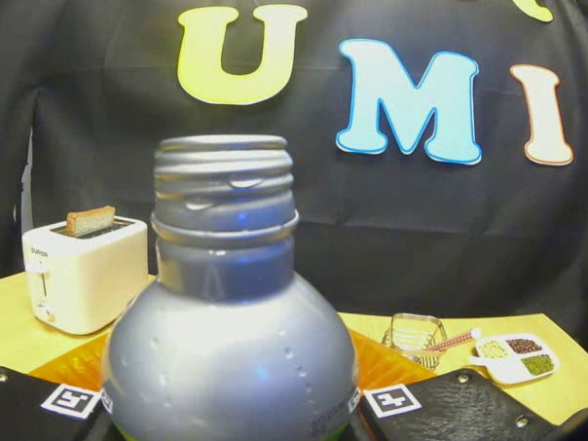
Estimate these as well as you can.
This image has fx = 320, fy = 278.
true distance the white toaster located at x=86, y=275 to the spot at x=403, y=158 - 61.9cm
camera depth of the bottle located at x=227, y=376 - 5.9cm
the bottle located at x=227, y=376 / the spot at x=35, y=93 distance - 112.4cm
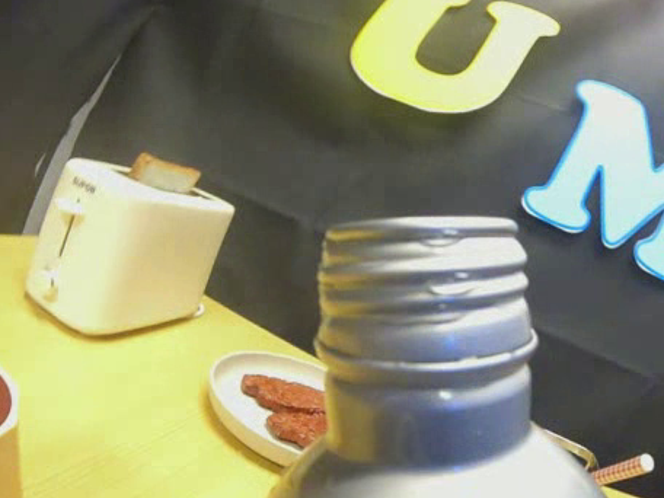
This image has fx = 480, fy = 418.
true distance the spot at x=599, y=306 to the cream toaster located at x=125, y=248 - 61.5cm
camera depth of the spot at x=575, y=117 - 65.9cm
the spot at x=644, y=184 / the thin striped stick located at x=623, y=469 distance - 55.4cm
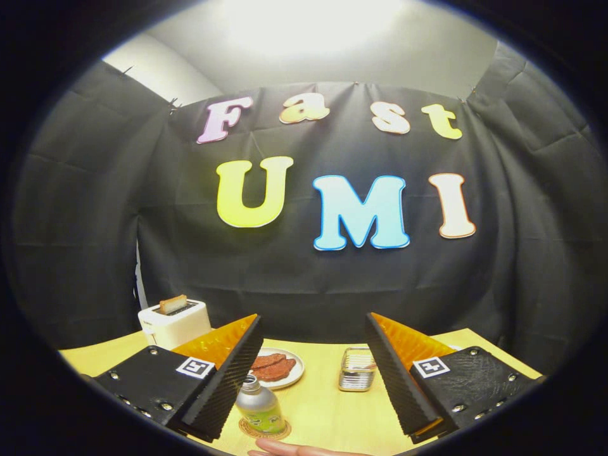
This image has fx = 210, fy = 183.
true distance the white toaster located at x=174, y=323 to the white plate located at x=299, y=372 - 32.6cm
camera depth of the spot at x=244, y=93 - 90.0cm
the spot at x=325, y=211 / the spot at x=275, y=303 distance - 41.2cm
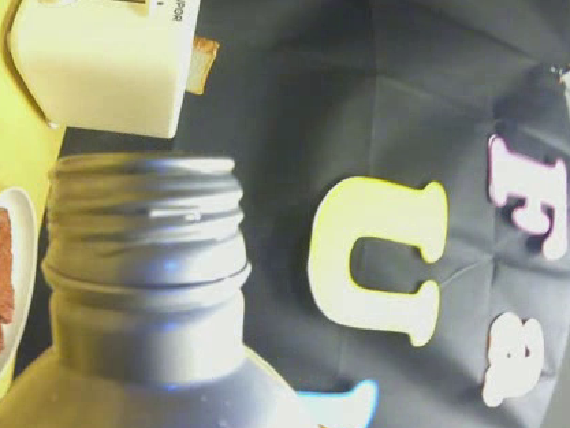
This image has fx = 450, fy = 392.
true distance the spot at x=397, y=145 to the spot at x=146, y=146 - 48.8cm
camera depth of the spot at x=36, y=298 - 55.4cm
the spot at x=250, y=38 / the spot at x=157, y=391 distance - 84.4cm
